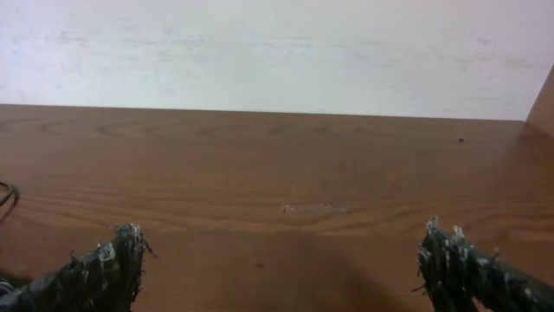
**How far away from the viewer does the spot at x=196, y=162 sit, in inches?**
17.3 inches

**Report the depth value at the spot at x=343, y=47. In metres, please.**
0.546 metres

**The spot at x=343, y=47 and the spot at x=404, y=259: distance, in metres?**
0.407 metres

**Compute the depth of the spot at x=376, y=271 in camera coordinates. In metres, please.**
0.282 metres

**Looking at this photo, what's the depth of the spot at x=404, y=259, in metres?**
0.295 metres

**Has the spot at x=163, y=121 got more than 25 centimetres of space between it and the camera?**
yep

